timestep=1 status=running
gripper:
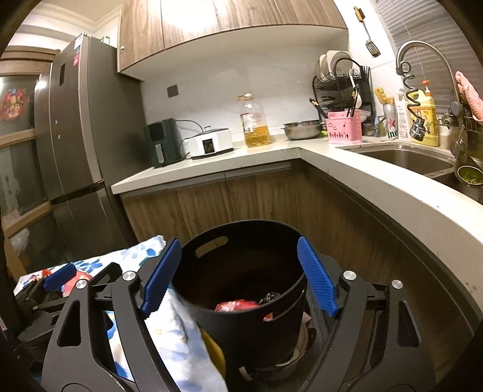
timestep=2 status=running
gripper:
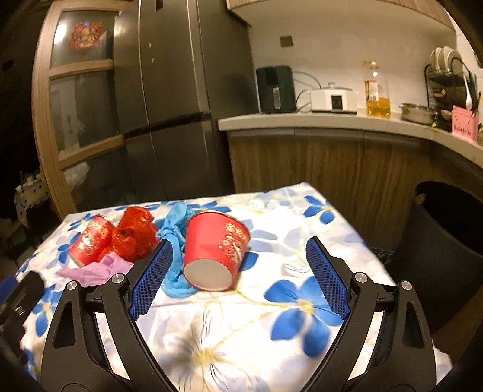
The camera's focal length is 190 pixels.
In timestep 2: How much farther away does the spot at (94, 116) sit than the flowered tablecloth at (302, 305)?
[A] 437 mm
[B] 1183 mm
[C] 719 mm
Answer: [C] 719 mm
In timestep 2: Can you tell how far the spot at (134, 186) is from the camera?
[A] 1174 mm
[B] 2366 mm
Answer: [A] 1174 mm
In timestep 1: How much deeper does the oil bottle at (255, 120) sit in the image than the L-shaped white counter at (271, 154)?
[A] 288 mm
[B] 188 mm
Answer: [A] 288 mm
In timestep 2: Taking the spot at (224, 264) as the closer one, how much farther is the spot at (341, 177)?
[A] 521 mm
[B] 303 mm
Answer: [A] 521 mm
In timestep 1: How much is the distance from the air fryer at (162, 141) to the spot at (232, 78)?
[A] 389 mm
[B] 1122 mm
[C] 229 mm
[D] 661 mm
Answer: [D] 661 mm
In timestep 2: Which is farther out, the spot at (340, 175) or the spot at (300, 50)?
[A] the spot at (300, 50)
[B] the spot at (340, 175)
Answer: [A] the spot at (300, 50)
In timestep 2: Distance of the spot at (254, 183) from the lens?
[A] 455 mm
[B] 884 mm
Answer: [B] 884 mm
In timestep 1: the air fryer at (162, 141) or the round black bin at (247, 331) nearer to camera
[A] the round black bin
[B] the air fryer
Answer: [A] the round black bin
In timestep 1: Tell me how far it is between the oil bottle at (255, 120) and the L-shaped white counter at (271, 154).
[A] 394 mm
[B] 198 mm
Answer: [A] 394 mm
